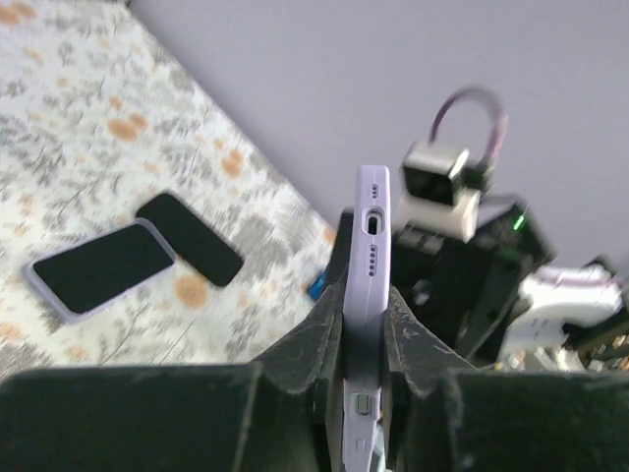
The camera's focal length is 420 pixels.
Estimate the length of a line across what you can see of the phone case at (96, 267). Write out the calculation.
Physical size ≈ 15.2 cm
Opposite edges: (44, 298), (158, 232)
Size in the image = √((158 − 44)² + (298 − 232)²) = 132 px
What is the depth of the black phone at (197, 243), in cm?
55.9
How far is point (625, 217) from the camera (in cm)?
77.5
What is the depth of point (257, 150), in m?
0.838
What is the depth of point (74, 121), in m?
0.551
